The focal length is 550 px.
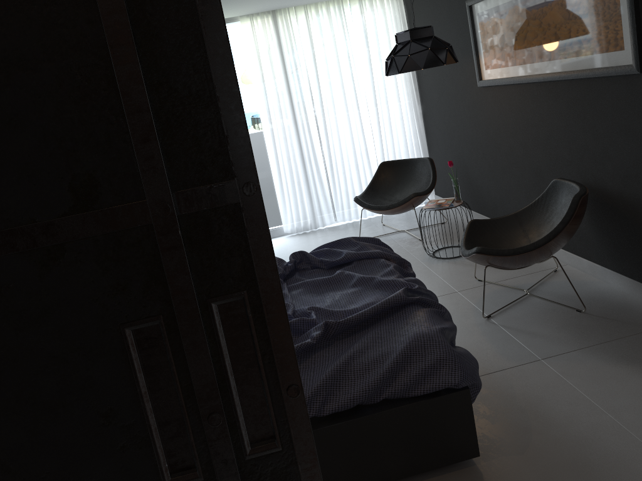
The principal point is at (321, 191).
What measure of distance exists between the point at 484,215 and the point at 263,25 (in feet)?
10.00

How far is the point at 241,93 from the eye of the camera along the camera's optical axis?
244 inches

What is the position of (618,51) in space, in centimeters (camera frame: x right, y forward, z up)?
(164, 305, 77)

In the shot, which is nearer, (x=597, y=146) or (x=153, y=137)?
(x=153, y=137)

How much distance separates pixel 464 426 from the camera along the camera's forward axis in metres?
2.17

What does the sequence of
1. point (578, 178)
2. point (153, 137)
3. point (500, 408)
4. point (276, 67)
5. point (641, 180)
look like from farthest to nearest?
point (276, 67), point (578, 178), point (641, 180), point (500, 408), point (153, 137)

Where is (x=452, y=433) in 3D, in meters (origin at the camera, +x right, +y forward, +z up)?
(0.52, 2.17, -0.95)

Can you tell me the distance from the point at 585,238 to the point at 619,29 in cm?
142

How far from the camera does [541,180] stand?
4.15 meters

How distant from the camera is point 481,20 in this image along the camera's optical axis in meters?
4.52

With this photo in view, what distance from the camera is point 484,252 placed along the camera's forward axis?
3316mm

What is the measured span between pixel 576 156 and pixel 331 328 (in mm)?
2227

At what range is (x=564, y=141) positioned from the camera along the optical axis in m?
3.75

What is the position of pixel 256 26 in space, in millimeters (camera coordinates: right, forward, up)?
(-704, 6006, 1786)

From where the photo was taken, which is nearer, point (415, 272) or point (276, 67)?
point (415, 272)

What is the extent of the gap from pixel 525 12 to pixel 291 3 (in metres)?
2.62

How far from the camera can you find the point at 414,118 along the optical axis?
254 inches

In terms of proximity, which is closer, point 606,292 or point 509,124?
point 606,292

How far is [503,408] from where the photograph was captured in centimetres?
253

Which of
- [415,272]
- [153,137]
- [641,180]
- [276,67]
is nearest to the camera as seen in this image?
[153,137]

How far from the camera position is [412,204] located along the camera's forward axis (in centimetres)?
524

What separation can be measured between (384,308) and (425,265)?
7.16 ft

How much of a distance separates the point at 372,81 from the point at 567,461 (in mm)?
4691
